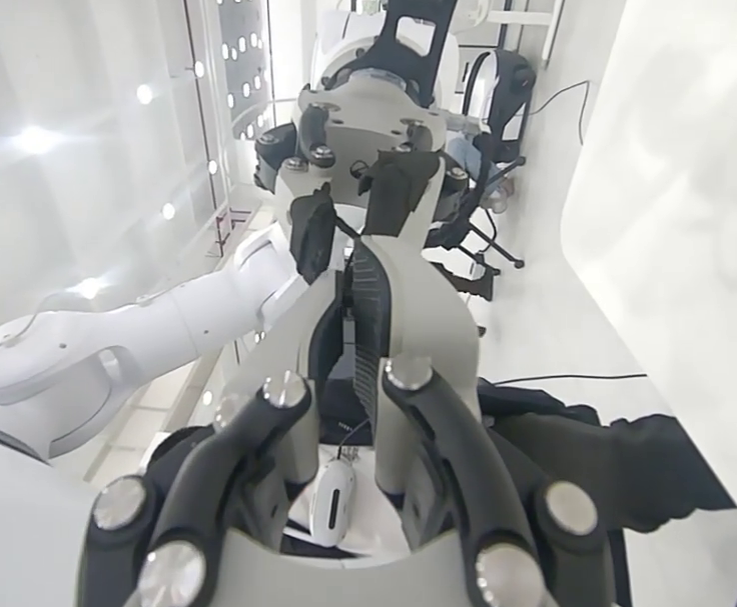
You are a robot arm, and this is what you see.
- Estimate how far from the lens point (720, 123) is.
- 29.2 cm
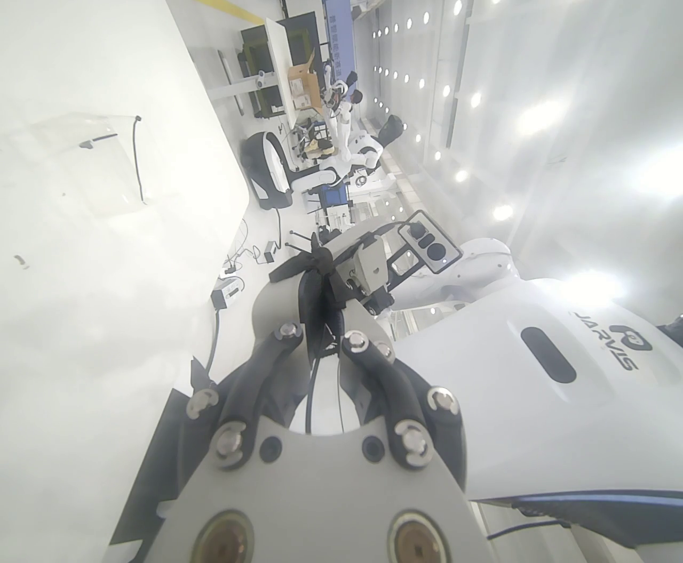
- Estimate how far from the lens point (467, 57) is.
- 421.3 cm
